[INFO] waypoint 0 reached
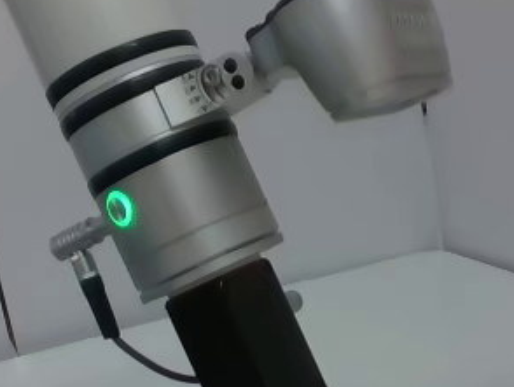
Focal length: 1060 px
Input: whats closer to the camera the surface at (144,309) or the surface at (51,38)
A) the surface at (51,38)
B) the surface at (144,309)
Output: A)
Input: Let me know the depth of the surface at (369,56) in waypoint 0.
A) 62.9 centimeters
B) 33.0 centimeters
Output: B)
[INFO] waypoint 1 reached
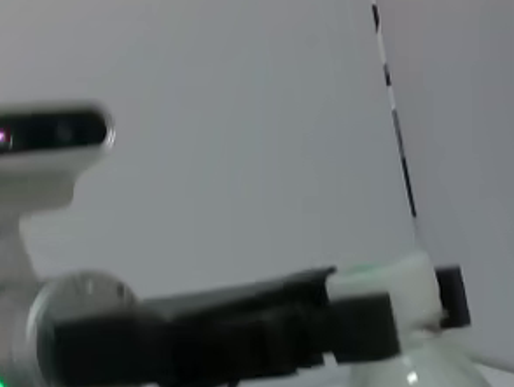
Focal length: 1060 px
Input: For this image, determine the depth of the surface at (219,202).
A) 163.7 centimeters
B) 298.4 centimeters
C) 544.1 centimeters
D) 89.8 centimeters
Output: D)
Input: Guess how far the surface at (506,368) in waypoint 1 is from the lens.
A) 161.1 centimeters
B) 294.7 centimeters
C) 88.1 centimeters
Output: C)
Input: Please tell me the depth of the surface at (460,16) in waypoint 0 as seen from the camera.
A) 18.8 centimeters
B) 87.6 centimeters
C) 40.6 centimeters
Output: B)
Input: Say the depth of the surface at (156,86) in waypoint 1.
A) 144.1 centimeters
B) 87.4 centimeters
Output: B)
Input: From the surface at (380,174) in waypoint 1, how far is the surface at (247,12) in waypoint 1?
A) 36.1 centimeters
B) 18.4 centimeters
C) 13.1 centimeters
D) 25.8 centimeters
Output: B)
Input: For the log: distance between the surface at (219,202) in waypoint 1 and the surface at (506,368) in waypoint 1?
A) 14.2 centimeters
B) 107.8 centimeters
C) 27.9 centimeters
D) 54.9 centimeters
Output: C)
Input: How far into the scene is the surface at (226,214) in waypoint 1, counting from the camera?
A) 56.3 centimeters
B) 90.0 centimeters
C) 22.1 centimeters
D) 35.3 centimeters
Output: B)
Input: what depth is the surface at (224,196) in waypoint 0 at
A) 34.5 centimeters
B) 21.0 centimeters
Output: A)
